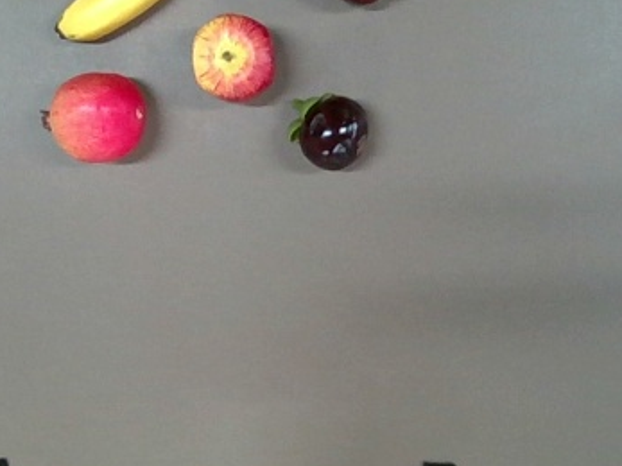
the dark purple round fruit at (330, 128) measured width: 6.3 cm.
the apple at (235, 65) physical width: 6.3 cm.
